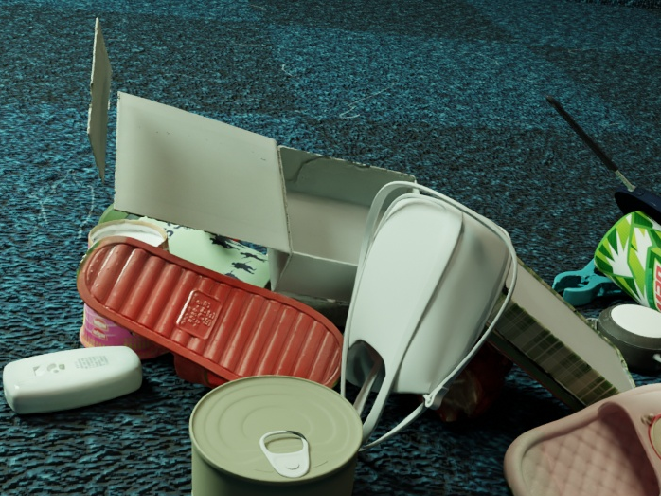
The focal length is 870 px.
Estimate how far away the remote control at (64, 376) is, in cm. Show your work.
Opposite edges: (3, 390), (141, 368)
Physical size across the view ≈ 12.2 cm
Size in the image = √((141 − 3)² + (390 − 368)²) = 140 px
Distance = focal length × physical size ÷ size in the image = 870 × 12.2 ÷ 140 = 75.8 cm
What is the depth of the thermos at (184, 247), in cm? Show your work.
Opposite edges: (101, 214), (269, 270)
Physical size across the view ≈ 18.7 cm
Size in the image = √((269 − 101)² + (270 − 214)²) = 177 px
Distance = focal length × physical size ÷ size in the image = 870 × 18.7 ÷ 177 = 91.9 cm
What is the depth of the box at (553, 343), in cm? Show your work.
Opposite edges: (517, 278), (635, 385)
Physical size across the view ≈ 14.5 cm
Size in the image = √((635 − 517)² + (385 − 278)²) = 159 px
Distance = focal length × physical size ÷ size in the image = 870 × 14.5 ÷ 159 = 79.3 cm
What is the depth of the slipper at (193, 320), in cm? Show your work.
Opposite edges: (77, 276), (339, 376)
Physical size across the view ≈ 25.3 cm
Size in the image = √((339 − 77)² + (376 − 276)²) = 280 px
Distance = focal length × physical size ÷ size in the image = 870 × 25.3 ÷ 280 = 78.6 cm
